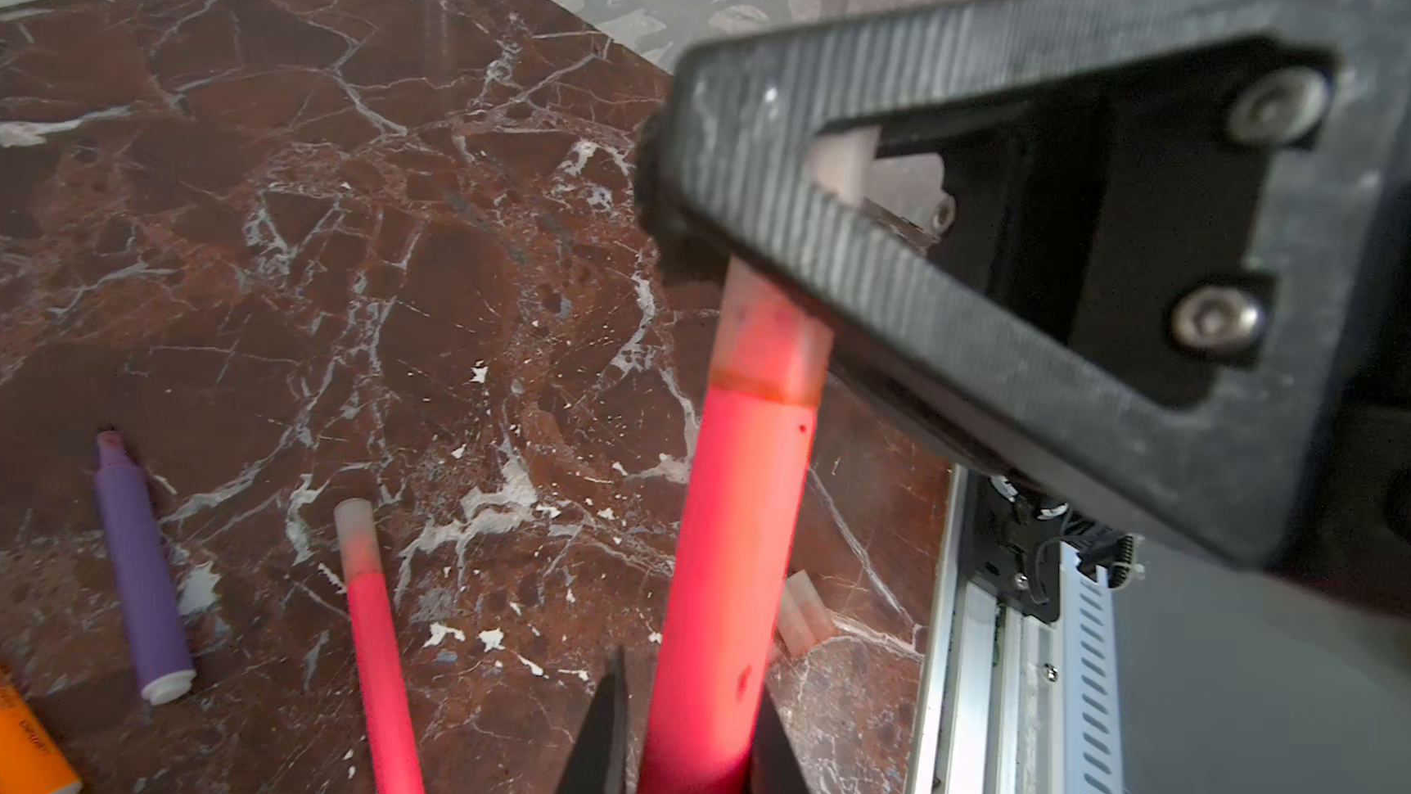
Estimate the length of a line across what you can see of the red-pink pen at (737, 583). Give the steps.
Actual span ≈ 1.3 cm
Endpoints: (674, 572), (782, 592)
Apparent span = √((782 - 674)² + (592 - 572)²) = 110 px
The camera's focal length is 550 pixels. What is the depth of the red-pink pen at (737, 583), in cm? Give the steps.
Depth = focal length × actual span / apparent span = 550 × 1.3 / 110 = 6.5 cm
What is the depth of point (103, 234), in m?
0.303
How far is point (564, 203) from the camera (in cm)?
43.1
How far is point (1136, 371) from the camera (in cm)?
6.8
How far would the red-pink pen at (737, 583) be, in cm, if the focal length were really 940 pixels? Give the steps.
Depth = focal length × actual span / apparent span = 940 × 1.3 / 110 = 11.1 cm
